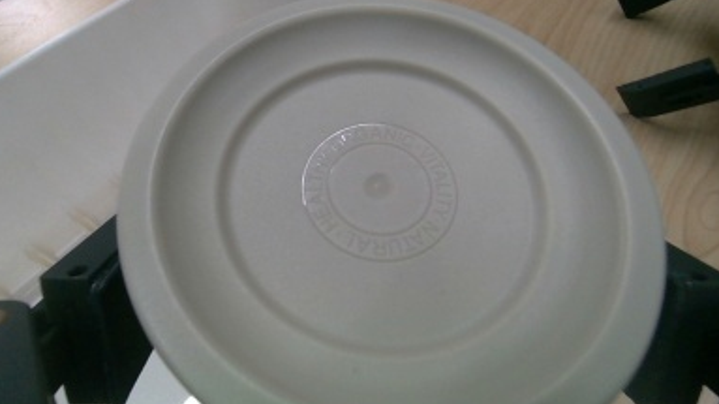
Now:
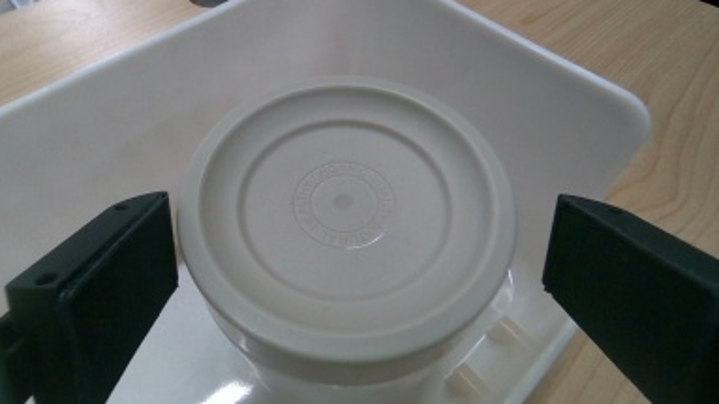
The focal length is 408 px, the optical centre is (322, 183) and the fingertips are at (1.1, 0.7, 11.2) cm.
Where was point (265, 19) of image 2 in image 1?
out of view
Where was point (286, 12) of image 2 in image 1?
out of view
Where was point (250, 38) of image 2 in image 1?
[165, 15]
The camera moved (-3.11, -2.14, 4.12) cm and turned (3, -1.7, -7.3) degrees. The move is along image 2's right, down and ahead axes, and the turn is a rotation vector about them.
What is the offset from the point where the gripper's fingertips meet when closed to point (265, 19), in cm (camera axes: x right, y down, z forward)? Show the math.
Match in image 1: out of view, so can't triangulate
Estimated depth ≈ 15.2 cm
Right of the camera = (x − centre x) × depth / focal length = (265 − 322) × 15.2 / 408 = -2.1 cm
Down from the camera = (y − centre y) × depth / focal length = (19 − 183) × 15.2 / 408 = -6.1 cm
From the fingertips = (right, down, depth) − fingertips = (-2.1, -6.1, 15.2) − (1.1, 0.7, 11.2) = (-3.2, -6.8, 4.0) cm
Between the fingers? no
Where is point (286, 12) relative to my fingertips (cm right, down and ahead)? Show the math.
Match in image 1: out of view, so can't triangulate
Estimated depth ≈ 15.6 cm
Right of the camera = (x − centre x) × depth / focal length = (286 − 322) × 15.6 / 408 = -1.4 cm
Down from the camera = (y − centre y) × depth / focal length = (12 − 183) × 15.6 / 408 = -6.5 cm
From the fingertips = (right, down, depth) − fingertips = (-1.4, -6.5, 15.6) − (1.1, 0.7, 11.2) = (-2.5, -7.2, 4.4) cm
Between the fingers? no
